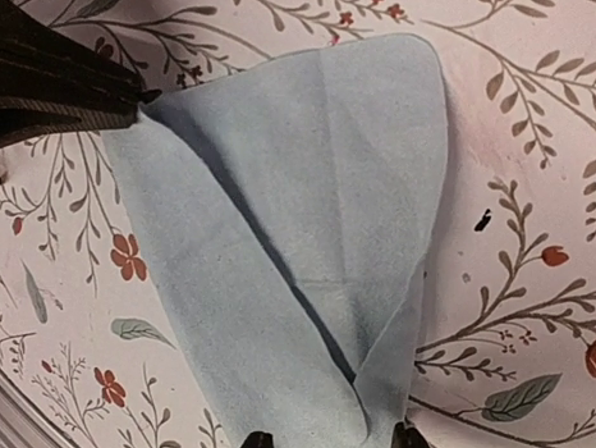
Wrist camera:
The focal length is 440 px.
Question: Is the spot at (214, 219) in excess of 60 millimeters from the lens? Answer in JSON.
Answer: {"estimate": true}

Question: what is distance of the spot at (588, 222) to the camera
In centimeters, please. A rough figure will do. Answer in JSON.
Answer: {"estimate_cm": 9}

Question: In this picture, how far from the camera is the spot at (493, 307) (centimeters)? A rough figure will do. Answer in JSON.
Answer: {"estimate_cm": 10}

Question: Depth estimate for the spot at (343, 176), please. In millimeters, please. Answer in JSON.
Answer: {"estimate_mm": 112}

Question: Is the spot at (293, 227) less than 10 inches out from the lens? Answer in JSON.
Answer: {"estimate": true}

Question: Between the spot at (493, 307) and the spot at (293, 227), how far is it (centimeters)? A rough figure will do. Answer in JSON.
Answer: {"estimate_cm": 6}

